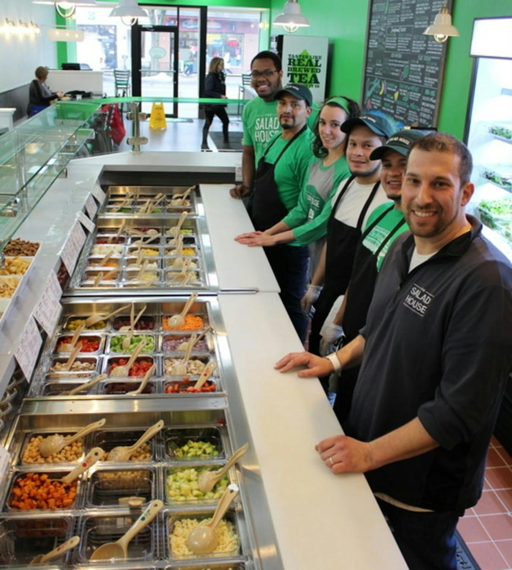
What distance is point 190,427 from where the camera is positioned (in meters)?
2.15

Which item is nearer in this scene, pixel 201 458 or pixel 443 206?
pixel 443 206

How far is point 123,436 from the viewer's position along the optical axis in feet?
6.93

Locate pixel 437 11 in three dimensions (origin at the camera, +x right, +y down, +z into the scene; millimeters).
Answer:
(1778, -2681, 6148)

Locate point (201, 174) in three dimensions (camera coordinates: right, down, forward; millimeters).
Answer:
(-413, -832, 4734)

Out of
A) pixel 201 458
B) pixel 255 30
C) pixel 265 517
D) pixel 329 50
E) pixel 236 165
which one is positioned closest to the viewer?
pixel 265 517

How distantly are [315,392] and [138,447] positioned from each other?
60 cm

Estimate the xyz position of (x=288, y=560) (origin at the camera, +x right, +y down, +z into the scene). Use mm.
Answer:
(74, 628, 1427)

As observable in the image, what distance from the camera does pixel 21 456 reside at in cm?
198

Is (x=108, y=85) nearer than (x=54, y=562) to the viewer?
No

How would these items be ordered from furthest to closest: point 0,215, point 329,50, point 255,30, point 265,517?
point 255,30 > point 329,50 > point 0,215 > point 265,517

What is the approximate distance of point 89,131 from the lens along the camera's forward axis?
4.42m

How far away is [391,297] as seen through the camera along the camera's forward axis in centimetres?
187

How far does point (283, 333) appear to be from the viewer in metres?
2.50

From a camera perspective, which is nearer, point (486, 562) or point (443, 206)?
point (443, 206)

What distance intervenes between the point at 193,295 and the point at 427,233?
142 cm

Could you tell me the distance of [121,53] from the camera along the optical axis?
58.1 feet

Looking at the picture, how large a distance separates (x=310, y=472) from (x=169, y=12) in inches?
649

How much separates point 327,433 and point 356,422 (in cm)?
22

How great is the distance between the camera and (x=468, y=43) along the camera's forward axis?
5457 mm

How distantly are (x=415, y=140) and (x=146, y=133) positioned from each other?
10.9m

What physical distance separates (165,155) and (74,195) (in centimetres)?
134

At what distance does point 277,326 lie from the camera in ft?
8.42
